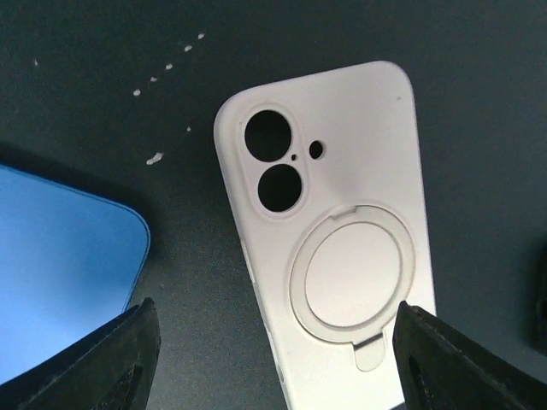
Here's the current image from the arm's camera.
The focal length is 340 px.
Where does the blue case seen at [74, 247] sit relative to the end effector, in its frame, along all three axes? In centimetres, please. 5.9 cm left, 1.8 cm up and 1.0 cm forward in the hand's frame.
find the forward offset of the white phone case seen at [335, 260] from the fingertips along the tool axis
In centimetres, please. About 3.4 cm.
Does the white phone case seen at [335, 260] appear on the left or right relative to the tool tip? Going by the photo, right.
